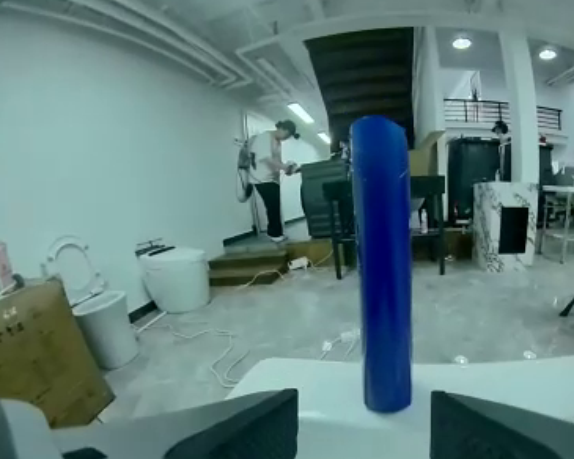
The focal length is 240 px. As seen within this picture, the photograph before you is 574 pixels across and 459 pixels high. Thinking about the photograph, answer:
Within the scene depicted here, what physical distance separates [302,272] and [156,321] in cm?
145.3

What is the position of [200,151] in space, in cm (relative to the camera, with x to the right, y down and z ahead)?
(-111.4, -98.7, 311.7)

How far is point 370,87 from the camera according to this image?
3123mm

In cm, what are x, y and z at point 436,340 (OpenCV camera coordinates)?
(71.6, 54.2, 92.1)

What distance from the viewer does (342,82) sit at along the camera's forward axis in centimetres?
318.2

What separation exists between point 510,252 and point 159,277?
3.027m

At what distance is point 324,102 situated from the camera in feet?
11.576

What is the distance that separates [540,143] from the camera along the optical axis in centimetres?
169.1

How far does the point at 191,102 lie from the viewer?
295.6 cm

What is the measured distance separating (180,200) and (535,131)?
386.0cm

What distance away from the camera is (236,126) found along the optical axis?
152.28 inches

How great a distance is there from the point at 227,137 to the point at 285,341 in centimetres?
322.1

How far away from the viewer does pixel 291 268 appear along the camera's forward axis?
2.724 metres

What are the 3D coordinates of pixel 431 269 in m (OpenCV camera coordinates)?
(1.316, 0.344, 1.884)

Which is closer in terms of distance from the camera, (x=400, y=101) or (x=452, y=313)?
(x=452, y=313)

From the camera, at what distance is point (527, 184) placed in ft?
4.403

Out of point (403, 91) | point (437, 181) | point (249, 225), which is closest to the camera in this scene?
point (437, 181)

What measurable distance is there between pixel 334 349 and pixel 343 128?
143.82 inches

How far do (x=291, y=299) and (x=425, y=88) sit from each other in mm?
2936

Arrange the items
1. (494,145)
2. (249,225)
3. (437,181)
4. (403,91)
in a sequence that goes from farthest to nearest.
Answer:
(249,225) > (403,91) > (494,145) > (437,181)

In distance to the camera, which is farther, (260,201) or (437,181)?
(260,201)

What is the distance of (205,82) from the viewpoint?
316.9 cm
